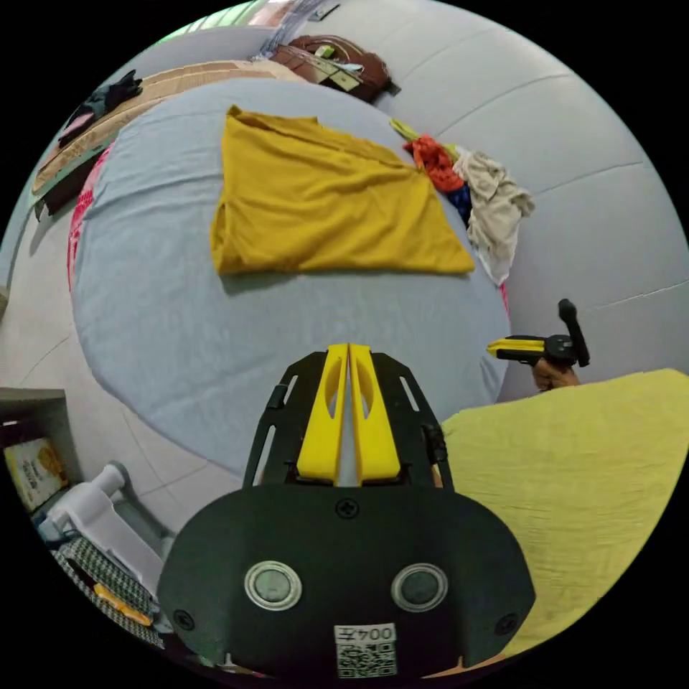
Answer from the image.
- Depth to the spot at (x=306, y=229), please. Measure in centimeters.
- 25.6 centimeters.
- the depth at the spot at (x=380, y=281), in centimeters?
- 33.2 centimeters.
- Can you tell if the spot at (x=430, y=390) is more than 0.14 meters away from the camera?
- Yes.
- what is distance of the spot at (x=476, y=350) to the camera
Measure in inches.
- 19.2 inches.
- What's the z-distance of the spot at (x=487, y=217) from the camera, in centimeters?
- 53.8 centimeters.
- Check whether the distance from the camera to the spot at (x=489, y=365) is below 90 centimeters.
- Yes.
